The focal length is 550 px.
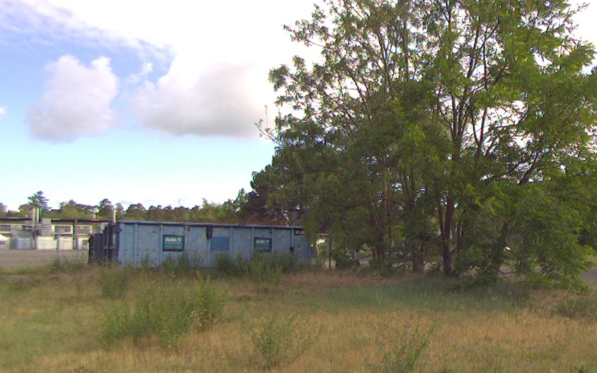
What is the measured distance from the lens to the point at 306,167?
17.5 meters

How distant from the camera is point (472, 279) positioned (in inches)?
470

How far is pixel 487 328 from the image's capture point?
8.44 meters

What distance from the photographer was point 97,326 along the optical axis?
7519 millimetres

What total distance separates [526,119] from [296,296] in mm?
6624

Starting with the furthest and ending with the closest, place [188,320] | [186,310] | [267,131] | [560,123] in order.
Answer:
[267,131]
[560,123]
[188,320]
[186,310]

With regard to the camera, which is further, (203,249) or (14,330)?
(203,249)

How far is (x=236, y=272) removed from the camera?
16806mm

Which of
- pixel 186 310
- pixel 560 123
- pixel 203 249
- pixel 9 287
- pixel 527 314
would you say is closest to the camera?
pixel 186 310

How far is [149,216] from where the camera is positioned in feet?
65.4

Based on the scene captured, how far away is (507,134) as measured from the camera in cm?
1299

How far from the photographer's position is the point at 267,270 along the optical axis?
13239 millimetres

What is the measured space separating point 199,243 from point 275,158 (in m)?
3.85

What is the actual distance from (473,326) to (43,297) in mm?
9302

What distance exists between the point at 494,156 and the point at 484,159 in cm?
68

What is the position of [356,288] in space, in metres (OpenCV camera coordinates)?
(1.30, 2.17, 11.93)

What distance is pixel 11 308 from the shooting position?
36.8 ft

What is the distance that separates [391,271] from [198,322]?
705 centimetres

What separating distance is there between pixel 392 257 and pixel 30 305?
28.4ft

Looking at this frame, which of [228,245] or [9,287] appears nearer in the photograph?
[9,287]

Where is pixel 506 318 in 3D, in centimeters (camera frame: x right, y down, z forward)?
(377, 228, 941)

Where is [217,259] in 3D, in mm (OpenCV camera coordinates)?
(-2405, 2147, 17070)

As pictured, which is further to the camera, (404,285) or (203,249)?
(203,249)
